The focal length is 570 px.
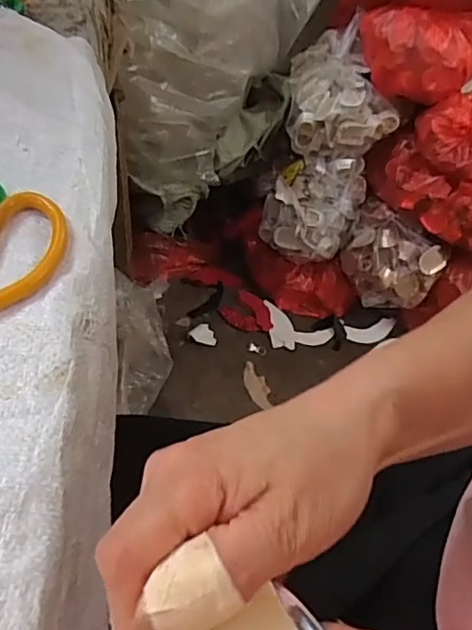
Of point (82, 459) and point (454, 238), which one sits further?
point (454, 238)

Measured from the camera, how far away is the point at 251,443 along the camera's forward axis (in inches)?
7.30

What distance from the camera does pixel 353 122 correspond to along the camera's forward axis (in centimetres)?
103.5

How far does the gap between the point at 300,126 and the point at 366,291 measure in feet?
1.11

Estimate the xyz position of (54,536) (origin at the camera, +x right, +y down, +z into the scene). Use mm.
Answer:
(-78, 95, 239)

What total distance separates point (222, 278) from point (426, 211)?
1.412 ft

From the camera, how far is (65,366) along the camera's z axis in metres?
0.29

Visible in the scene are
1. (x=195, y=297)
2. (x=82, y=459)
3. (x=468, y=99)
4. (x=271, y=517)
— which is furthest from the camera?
(x=195, y=297)

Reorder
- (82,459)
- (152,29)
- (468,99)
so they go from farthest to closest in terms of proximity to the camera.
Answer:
(468,99) → (152,29) → (82,459)

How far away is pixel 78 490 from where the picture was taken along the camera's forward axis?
26.9cm

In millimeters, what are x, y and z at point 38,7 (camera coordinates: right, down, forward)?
(-173, -268, 496)

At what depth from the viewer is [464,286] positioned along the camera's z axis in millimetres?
1122

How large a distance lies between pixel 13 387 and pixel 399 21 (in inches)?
38.91

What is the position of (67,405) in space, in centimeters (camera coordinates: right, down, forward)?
(-8.3, 4.5, 27.6)

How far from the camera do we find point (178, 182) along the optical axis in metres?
1.02

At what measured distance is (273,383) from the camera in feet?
3.63

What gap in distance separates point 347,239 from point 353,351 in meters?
0.23

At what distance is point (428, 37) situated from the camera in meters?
0.96

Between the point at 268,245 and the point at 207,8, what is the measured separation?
43.9 centimetres

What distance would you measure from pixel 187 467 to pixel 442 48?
1.01 meters

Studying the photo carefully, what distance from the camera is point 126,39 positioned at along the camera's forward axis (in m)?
0.68

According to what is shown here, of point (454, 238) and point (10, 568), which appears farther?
point (454, 238)

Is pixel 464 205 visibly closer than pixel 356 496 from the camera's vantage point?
No
